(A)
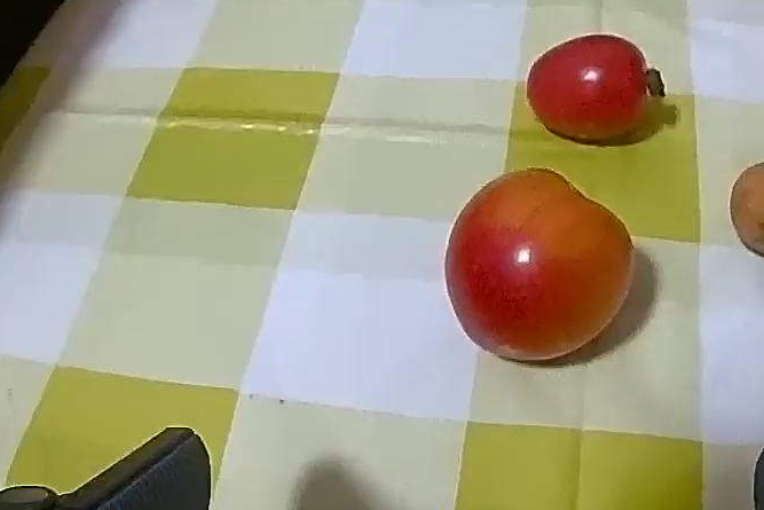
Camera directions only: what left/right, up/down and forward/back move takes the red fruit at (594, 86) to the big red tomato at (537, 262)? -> left: 19 mm / down: 48 mm / back: 47 mm
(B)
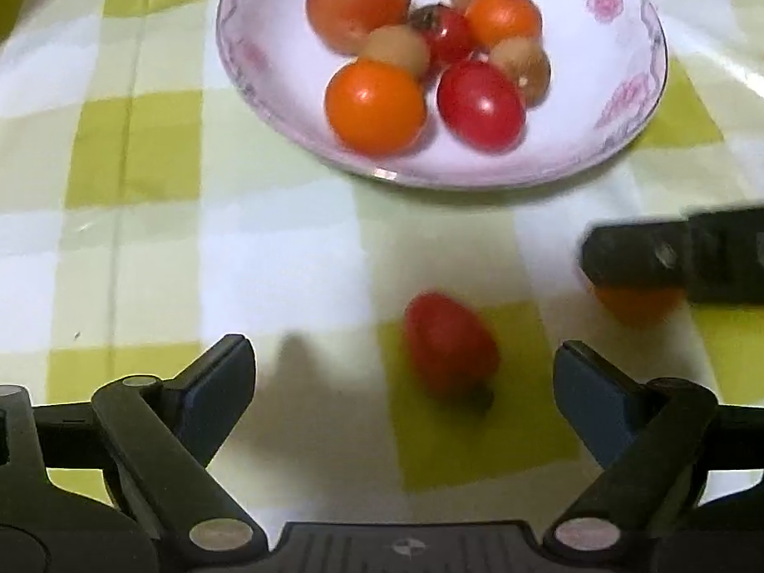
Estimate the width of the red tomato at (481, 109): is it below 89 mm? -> yes
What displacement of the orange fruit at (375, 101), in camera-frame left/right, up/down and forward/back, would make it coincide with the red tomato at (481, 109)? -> right: 37 mm / down: 0 mm / forward: 14 mm
